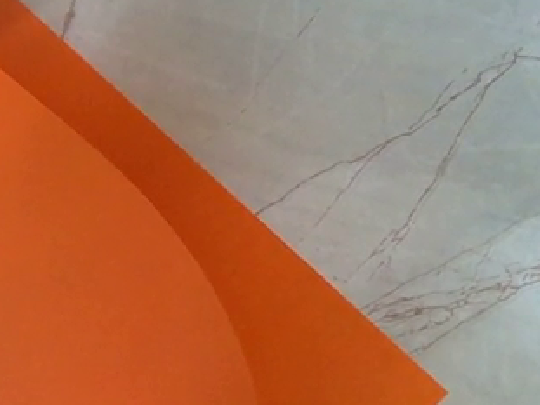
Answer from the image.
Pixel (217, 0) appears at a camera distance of 13.9 centimetres.
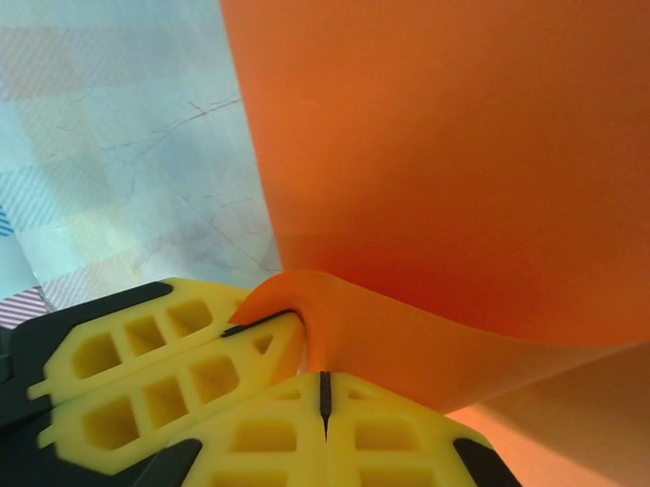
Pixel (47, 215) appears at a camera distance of 33.6 centimetres.
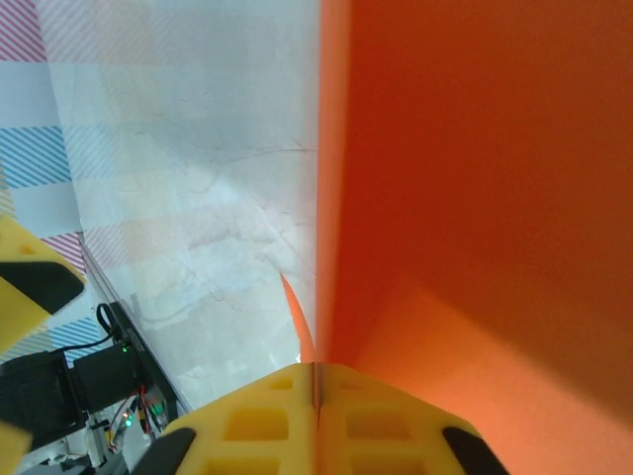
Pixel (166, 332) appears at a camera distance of 34.8 centimetres.
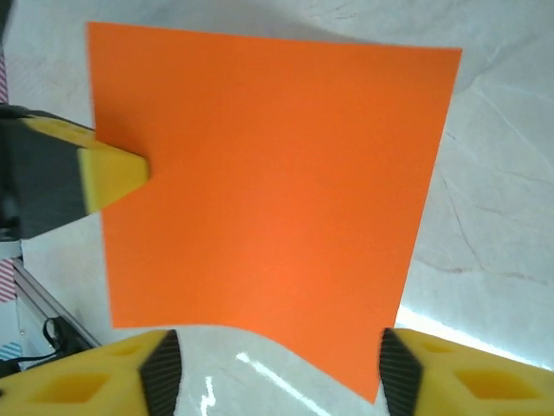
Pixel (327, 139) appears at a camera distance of 20.4 centimetres.
